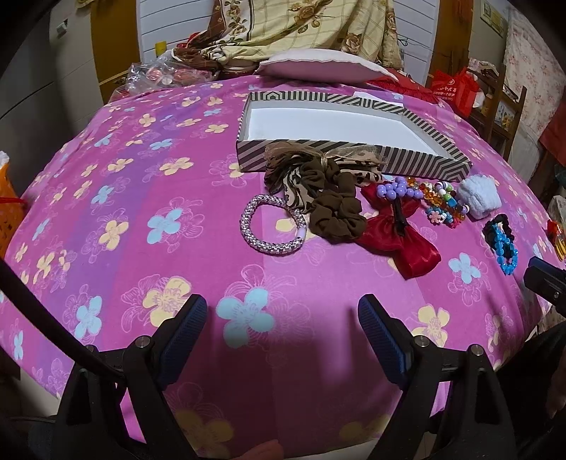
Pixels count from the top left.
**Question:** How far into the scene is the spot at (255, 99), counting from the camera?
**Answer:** 35.1 centimeters

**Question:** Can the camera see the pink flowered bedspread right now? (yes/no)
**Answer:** Yes

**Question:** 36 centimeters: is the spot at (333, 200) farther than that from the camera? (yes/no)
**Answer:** No

